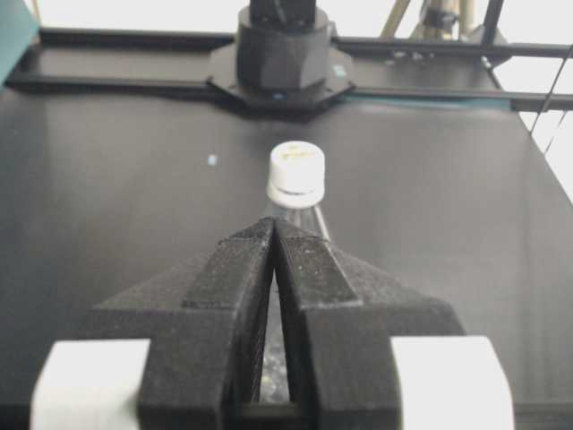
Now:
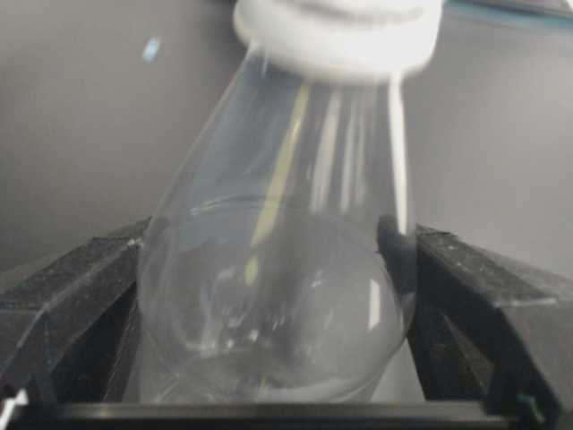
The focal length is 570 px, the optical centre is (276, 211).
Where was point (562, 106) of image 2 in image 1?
[457, 241]
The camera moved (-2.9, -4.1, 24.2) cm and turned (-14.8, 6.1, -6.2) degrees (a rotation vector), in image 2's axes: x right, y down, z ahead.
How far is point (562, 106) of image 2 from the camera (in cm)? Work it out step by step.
In image 1: (457, 241)
Lens distortion: small
With the camera's turn undone = (457, 241) rotated by (14.8, -6.1, 6.2) degrees = (398, 110)
Parallax in x = 398 - 562 = -164 px
Pixels from centre = 398 - 276 = 122 px
Depth = (focal length × move right - pixels from centre × move ahead) / parallax = (570 × (-2.9) - 122 × 24.2) / (-164) = (-1653 - 2952.4) / (-164) = -4605.4 / (-164) = 28.1 cm
